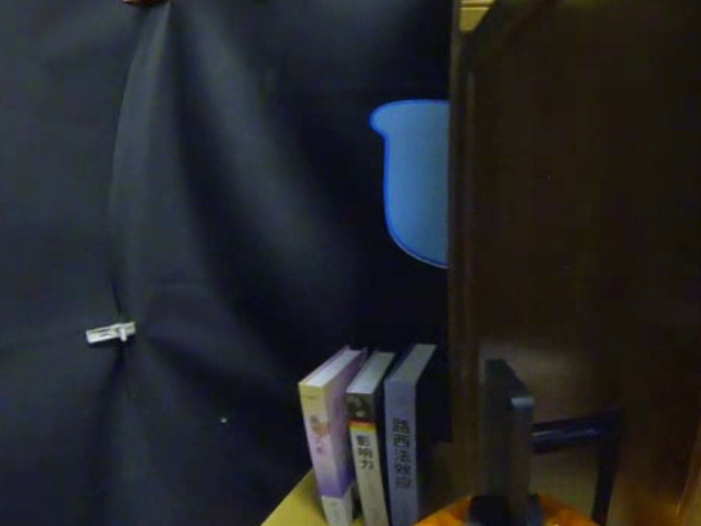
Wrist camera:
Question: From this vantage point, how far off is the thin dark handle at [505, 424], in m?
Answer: 0.104 m

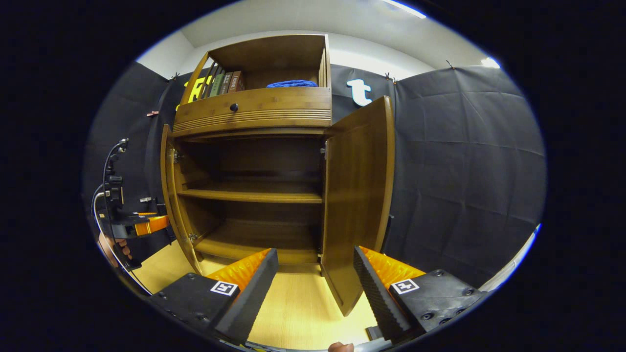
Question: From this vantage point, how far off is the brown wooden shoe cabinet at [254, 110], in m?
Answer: 0.373 m

